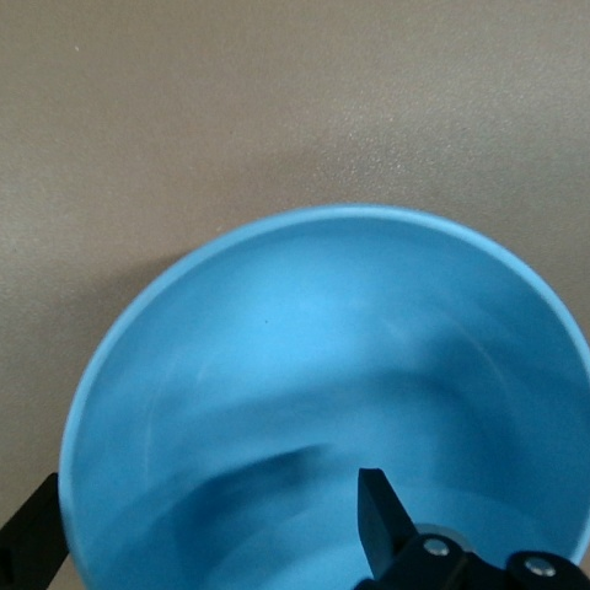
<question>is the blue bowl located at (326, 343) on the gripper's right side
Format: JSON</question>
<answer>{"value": true}</answer>
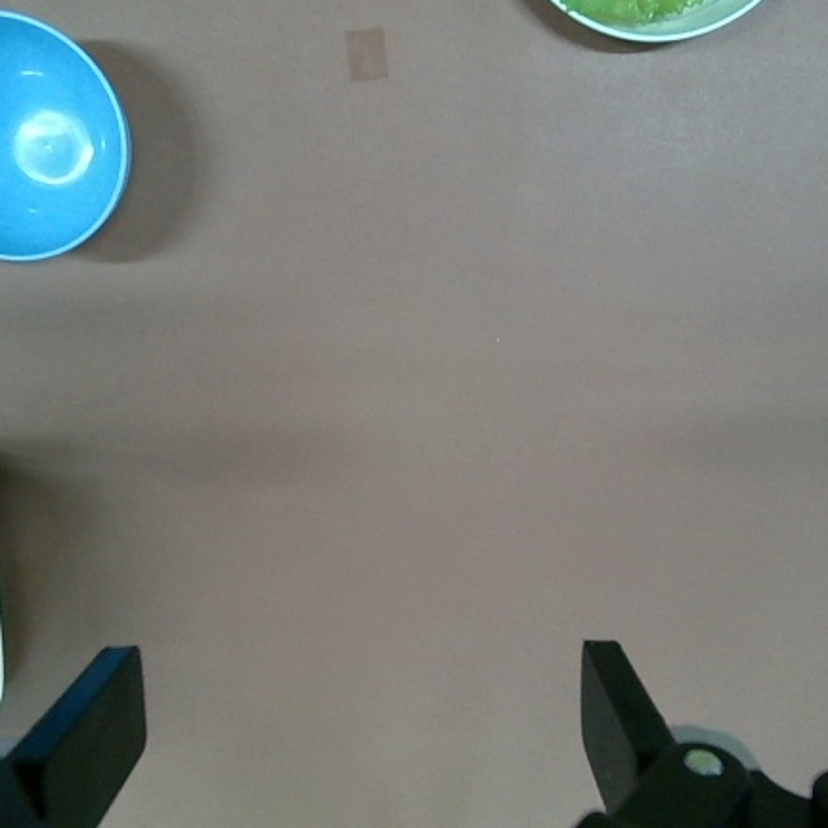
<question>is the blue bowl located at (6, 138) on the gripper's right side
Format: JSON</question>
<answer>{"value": false}</answer>
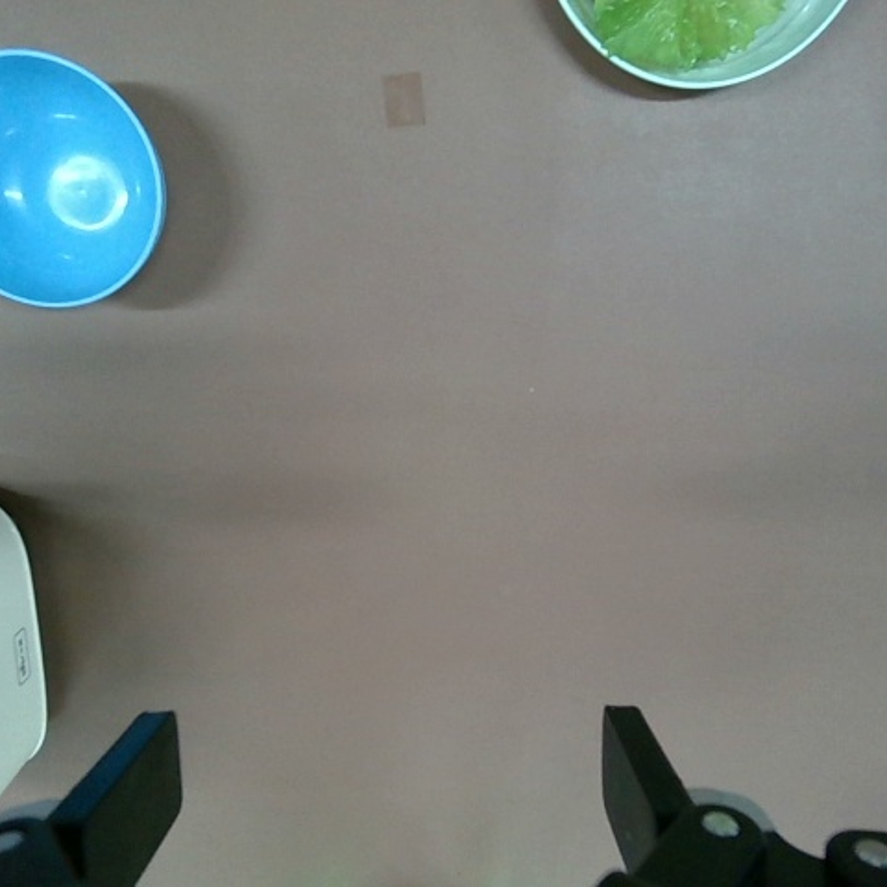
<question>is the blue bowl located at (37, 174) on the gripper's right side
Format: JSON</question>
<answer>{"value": false}</answer>
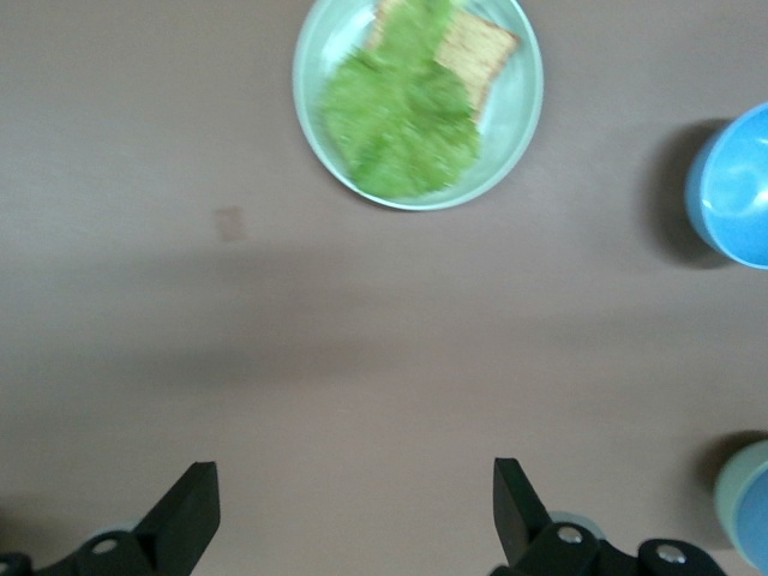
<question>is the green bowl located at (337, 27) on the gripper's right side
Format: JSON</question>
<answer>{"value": false}</answer>
